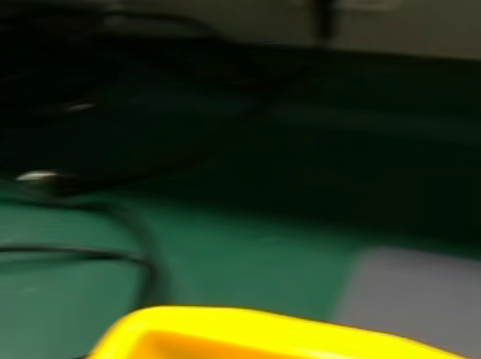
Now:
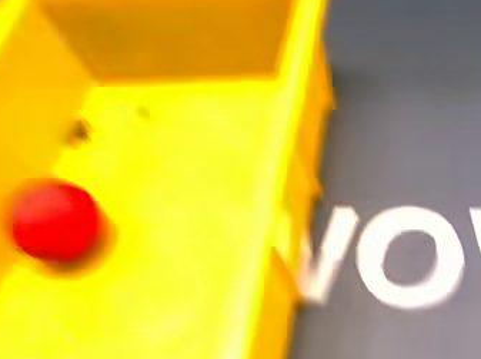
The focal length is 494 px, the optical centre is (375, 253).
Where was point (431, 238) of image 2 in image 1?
out of view
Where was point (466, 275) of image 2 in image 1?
out of view
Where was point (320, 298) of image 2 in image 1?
out of view
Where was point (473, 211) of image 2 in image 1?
out of view
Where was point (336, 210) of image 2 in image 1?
out of view
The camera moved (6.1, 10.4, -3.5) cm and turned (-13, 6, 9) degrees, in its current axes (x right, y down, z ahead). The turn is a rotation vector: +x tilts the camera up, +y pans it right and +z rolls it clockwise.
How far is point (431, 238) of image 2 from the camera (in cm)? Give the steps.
Same point in image 1: out of view, so can't triangulate
Depth ≈ 22.9 cm
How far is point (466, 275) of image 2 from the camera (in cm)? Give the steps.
Same point in image 1: out of view, so can't triangulate
Depth ≈ 21.9 cm
